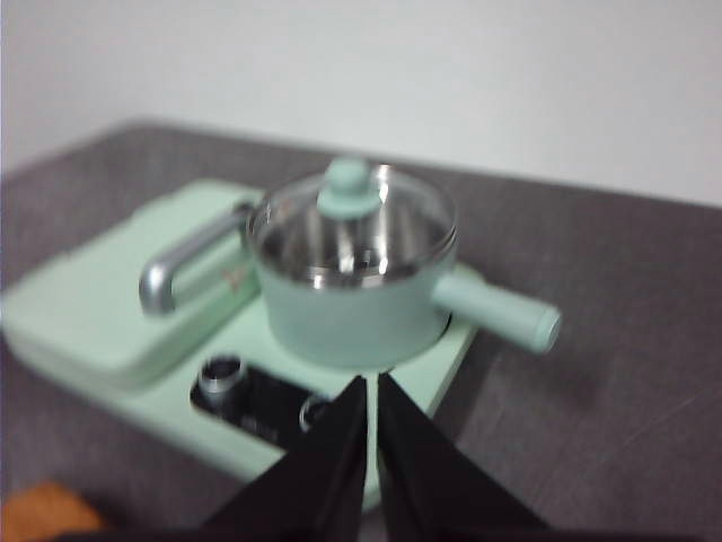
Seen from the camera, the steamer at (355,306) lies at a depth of 33.5 cm.
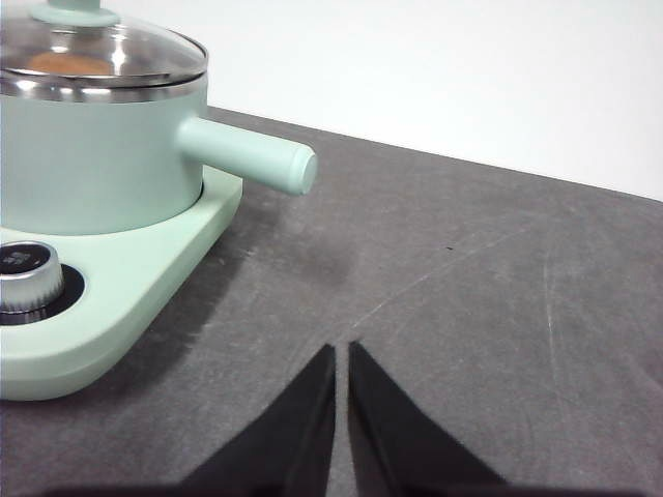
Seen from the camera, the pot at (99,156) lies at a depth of 25.7 cm.
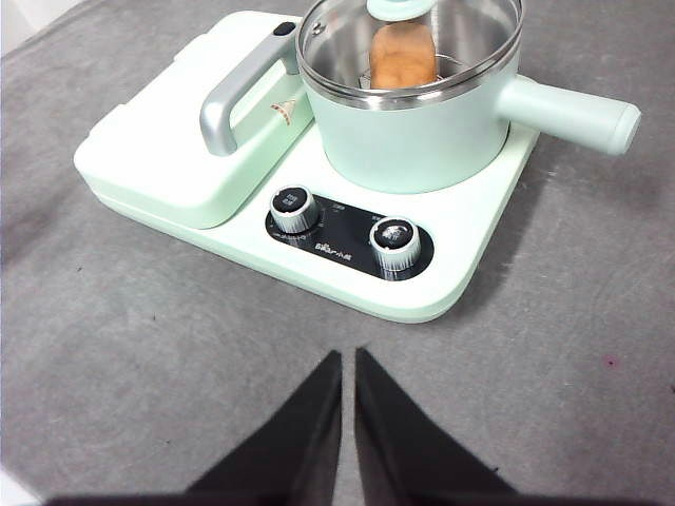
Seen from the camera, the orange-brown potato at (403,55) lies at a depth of 32.5 cm.
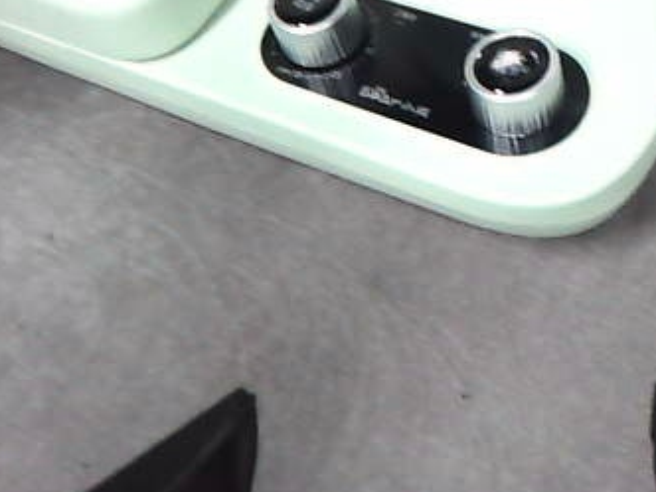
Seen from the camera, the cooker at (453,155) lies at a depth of 30.5 cm.
